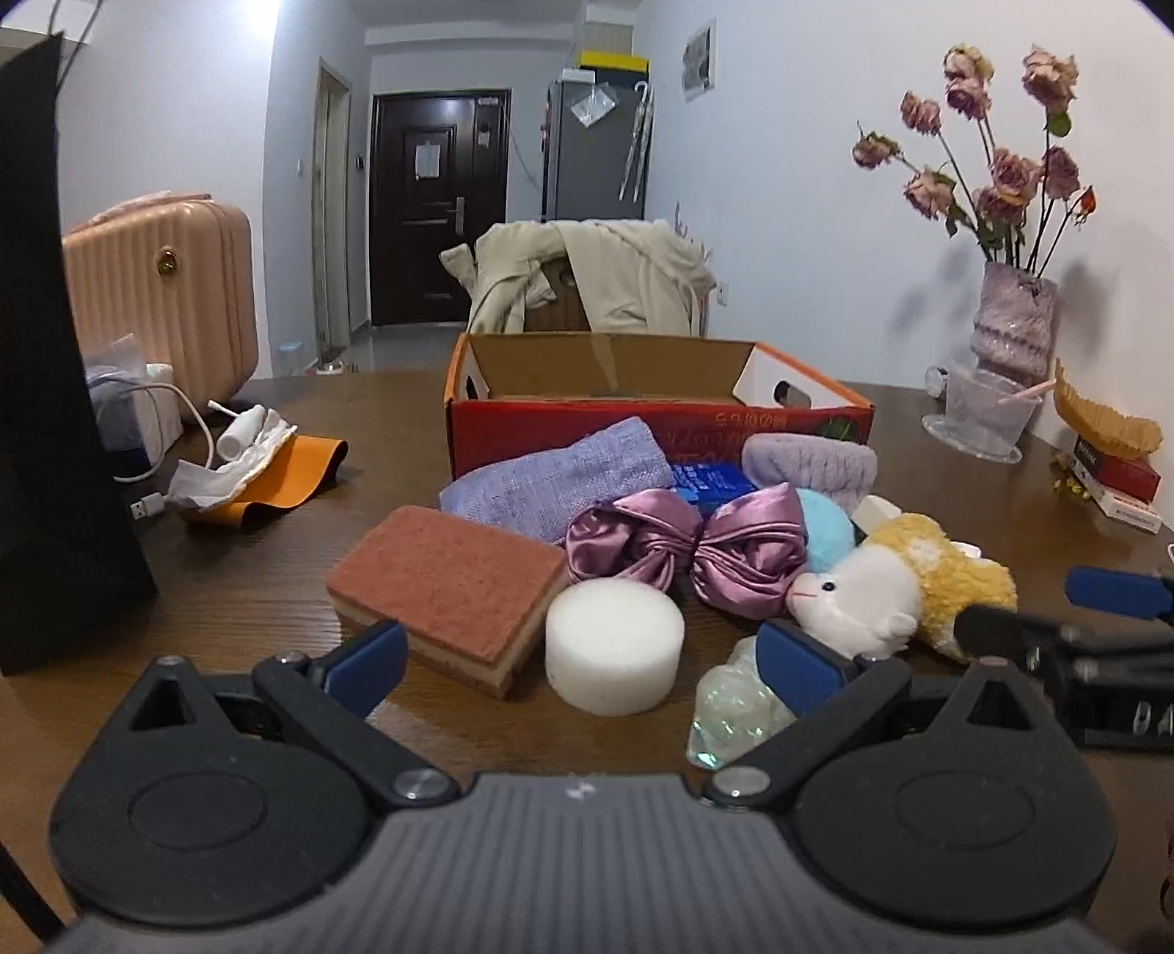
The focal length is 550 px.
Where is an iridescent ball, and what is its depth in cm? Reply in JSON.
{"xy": [734, 707], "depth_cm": 17.7}
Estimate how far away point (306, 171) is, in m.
2.522
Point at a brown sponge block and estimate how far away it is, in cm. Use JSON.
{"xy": [448, 588], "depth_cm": 23.2}
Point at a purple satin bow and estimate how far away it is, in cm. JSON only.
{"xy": [682, 542], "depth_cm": 27.1}
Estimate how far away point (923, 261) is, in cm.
86.6
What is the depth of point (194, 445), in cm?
42.9
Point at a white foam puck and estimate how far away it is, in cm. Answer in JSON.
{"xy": [613, 647], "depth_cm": 21.0}
